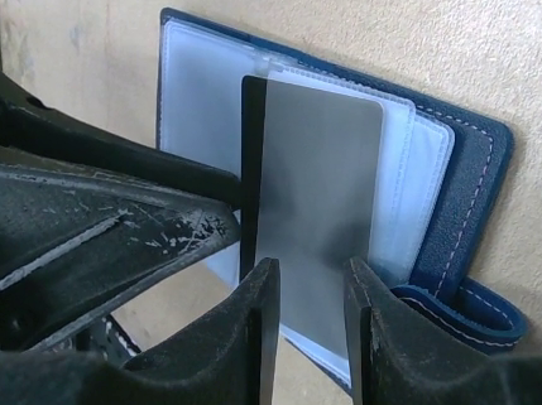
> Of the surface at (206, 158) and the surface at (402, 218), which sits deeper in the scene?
That's the surface at (206, 158).
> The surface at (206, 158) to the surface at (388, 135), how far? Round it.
That's roughly 9 cm.
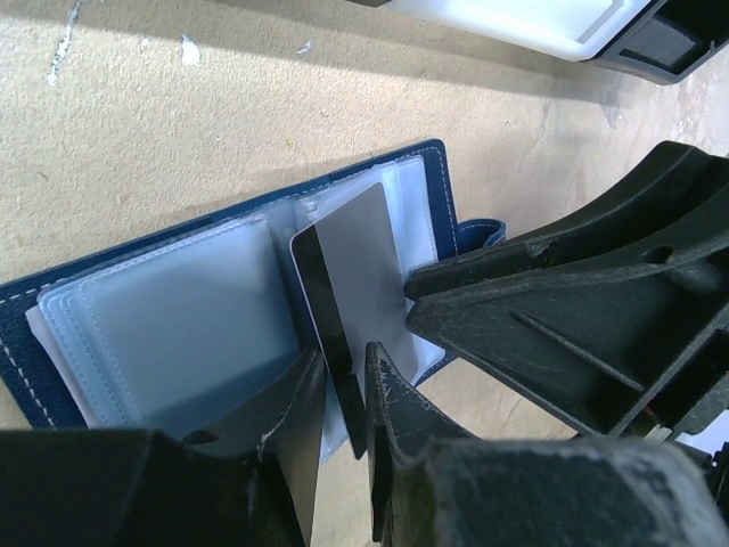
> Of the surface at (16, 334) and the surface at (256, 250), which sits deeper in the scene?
That's the surface at (256, 250).
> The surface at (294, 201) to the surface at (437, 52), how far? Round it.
That's roughly 9 cm.
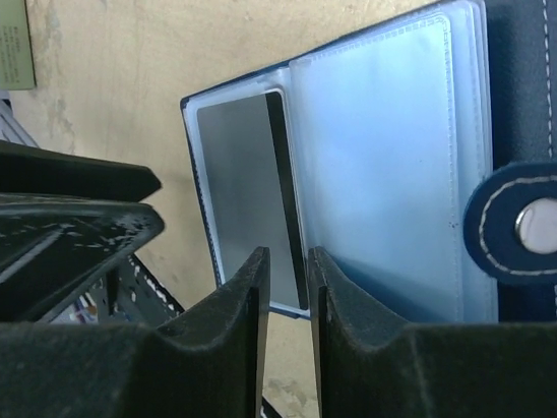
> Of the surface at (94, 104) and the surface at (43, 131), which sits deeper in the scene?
That's the surface at (43, 131).
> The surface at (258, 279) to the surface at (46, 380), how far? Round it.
That's roughly 9 cm.
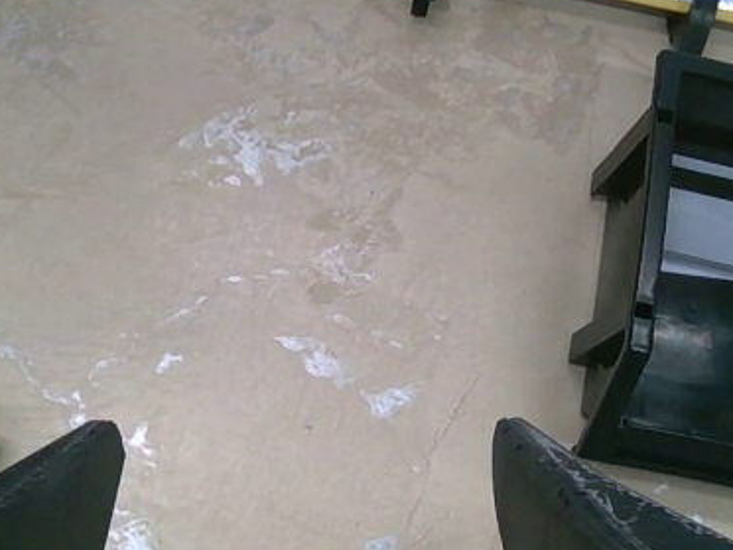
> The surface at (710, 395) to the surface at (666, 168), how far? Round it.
That's roughly 12 cm.
